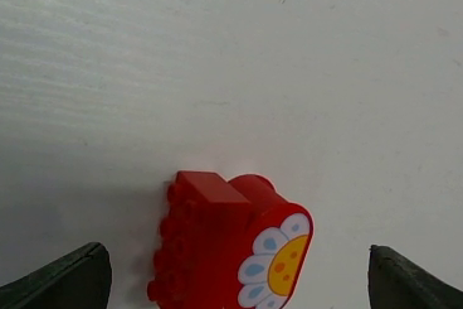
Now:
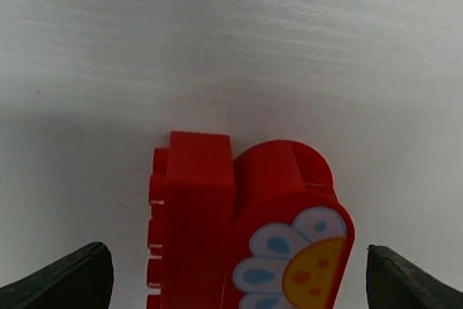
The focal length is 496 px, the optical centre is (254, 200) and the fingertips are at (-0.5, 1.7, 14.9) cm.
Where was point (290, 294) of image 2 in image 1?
[271, 282]
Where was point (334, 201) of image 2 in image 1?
[303, 208]
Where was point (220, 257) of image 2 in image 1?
[233, 258]
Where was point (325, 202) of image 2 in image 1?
[299, 209]
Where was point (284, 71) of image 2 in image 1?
[254, 111]
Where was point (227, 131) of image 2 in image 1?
[214, 169]
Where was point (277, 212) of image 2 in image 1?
[273, 219]
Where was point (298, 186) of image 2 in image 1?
[283, 200]
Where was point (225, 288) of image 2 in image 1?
[232, 282]
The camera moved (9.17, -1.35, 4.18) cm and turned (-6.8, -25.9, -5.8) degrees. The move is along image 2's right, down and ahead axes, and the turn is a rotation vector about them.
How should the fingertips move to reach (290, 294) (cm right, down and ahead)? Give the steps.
Same point in image 1: (271, 282)
Lens distortion: small
Without the rotation = (271, 282) rotated by (6.8, 25.9, 5.8) degrees = (507, 242)
Disparity in x = 507 - 290 = 217 px
Pixels from centre = 507 - 254 = 253 px
Depth = (focal length * move right - pixels from centre * move ahead) / disparity = (496 * 9.17 - 253 * 4.18) / 217 = (4548.32 - 1057.54) / 217 = 3490.78 / 217 = 16.1 cm
Right of the camera = (x - centre x) * depth / focal length = (290 - 254) * 16.1 / 496 = 1.2 cm
Down from the camera = (y - centre y) * depth / focal length = (294 - 200) * 16.1 / 496 = 3.1 cm
Offset = (right, down, depth) - fingertips = (1.2, 3.1, 16.1) - (-0.5, 1.7, 14.9) = (1.7, 1.4, 1.2) cm
Between the fingers? maybe
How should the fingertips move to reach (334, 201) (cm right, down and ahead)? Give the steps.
Same point in image 1: (303, 208)
Lens distortion: small
Without the rotation = (303, 208) rotated by (6.8, 25.9, 5.8) degrees = (561, 163)
Disparity in x = 561 - 334 = 227 px
Pixels from centre = 561 - 254 = 307 px
Depth = (focal length * move right - pixels from centre * move ahead) / disparity = (496 * 9.17 - 307 * 4.18) / 227 = (4548.32 - 1283.26) / 227 = 3265.06 / 227 = 14.4 cm
Right of the camera = (x - centre x) * depth / focal length = (334 - 254) * 14.4 / 496 = 2.3 cm
Down from the camera = (y - centre y) * depth / focal length = (201 - 200) * 14.4 / 496 = 0.0 cm
Offset = (right, down, depth) - fingertips = (2.3, 0.0, 14.4) - (-0.5, 1.7, 14.9) = (2.8, -1.7, -0.5) cm
Between the fingers? maybe
